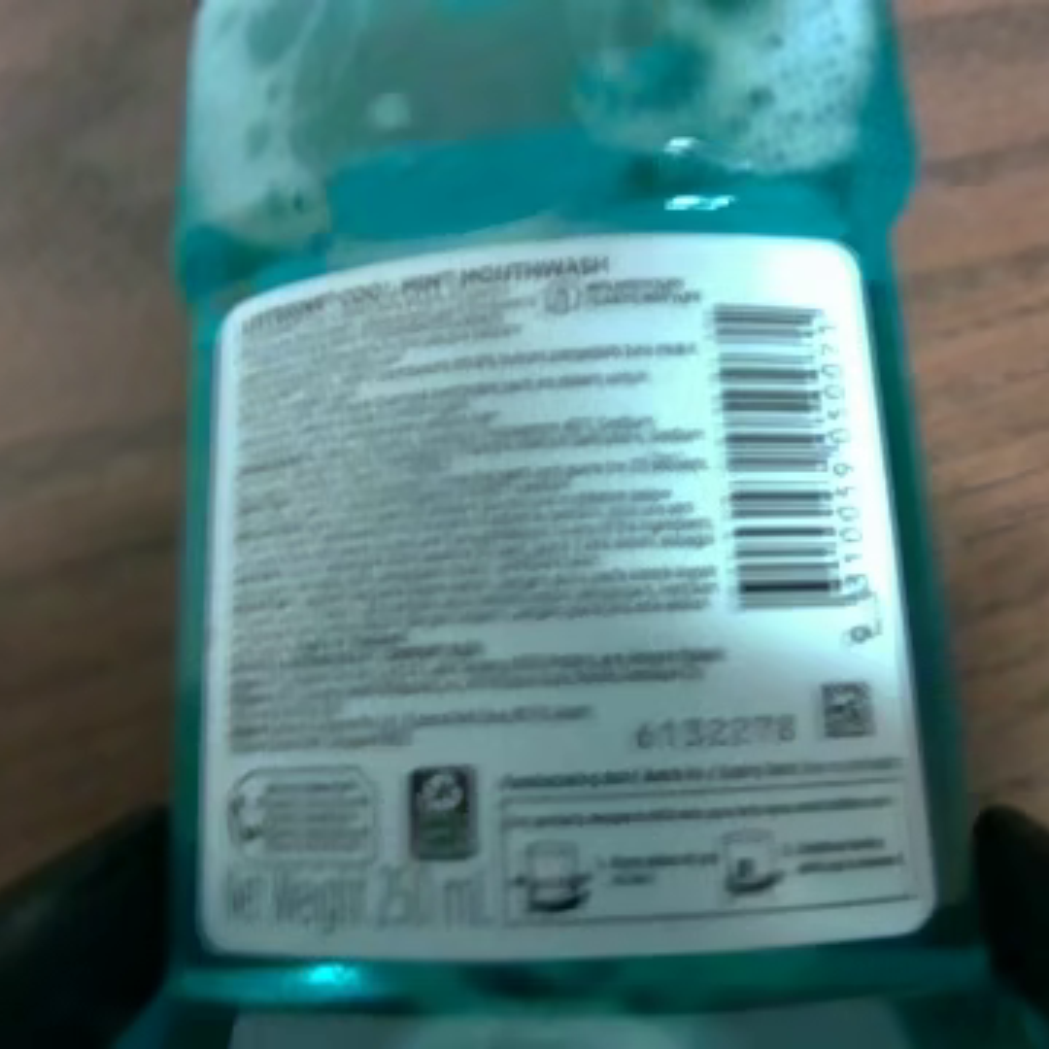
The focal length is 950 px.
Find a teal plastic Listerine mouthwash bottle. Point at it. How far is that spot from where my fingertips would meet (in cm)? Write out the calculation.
Where the fingertips would meet: pixel (554, 861), depth ≈ 9.5 cm
Teal plastic Listerine mouthwash bottle: pixel (569, 776), depth ≈ 7.1 cm
Ahead = object depth - fingertip depth = 7.1 - 9.5 = -2.4 cm
Right of the fingertips ≈ 0.1 cm
Down from the fingertips ≈ -1.5 cm
Total distance = √(ahead² + right² + down²) = √((-2.4)² + 0.1² + (-1.5)²) = 2.8 cm
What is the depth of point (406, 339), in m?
0.080
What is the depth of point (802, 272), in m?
0.080
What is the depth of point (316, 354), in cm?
8.2
